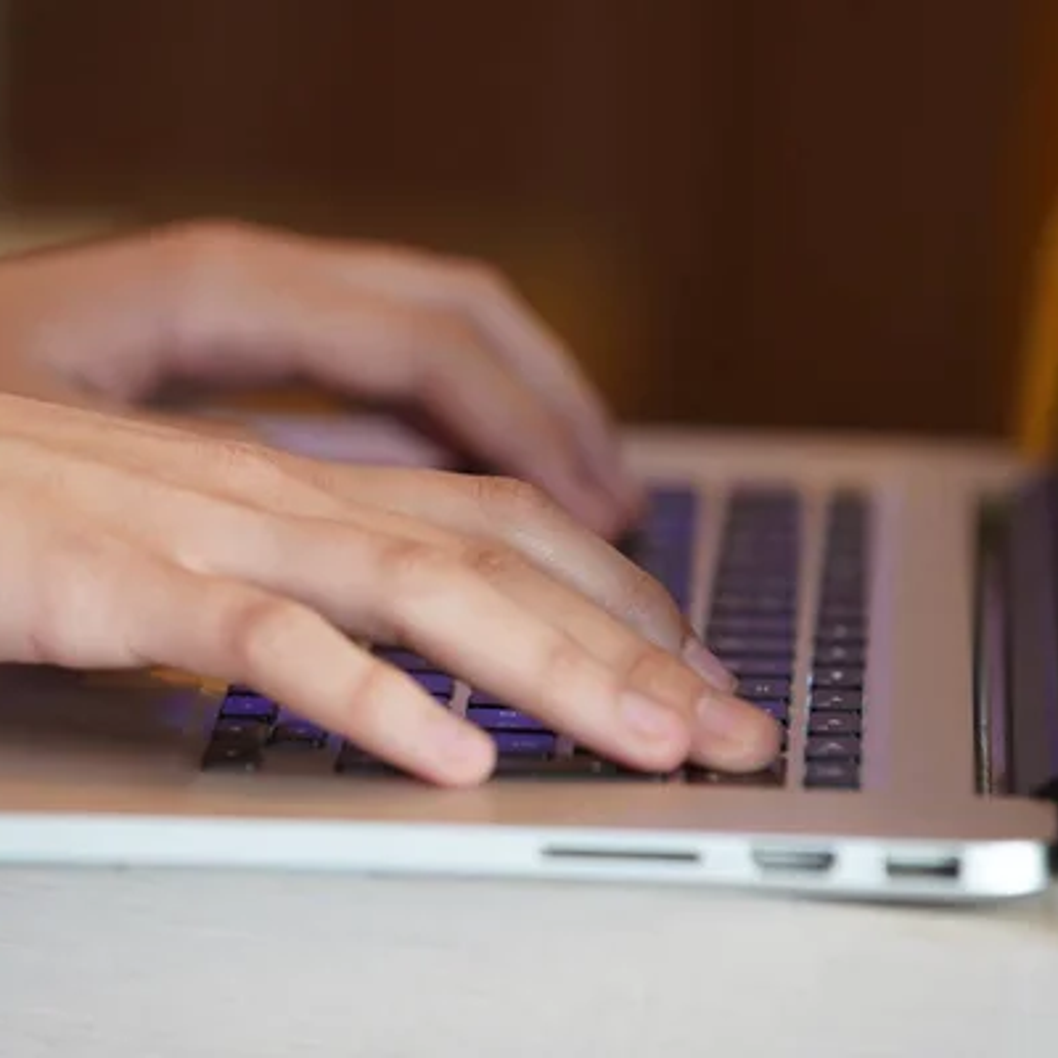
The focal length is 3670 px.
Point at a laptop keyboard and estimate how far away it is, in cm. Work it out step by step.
Pixel: (728, 630)
Opposite edges: (204, 768), (866, 604)
Size in pixels = √((866 − 204)² + (768 − 604)²) = 682 px
True size ≈ 11.8 cm
Distance from the camera = focal length × true size ÷ size in pixels = 3670 × 11.8 ÷ 682 = 63.5 cm
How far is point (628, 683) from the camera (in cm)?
55.7
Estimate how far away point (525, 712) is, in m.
0.561
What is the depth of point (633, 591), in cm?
58.9
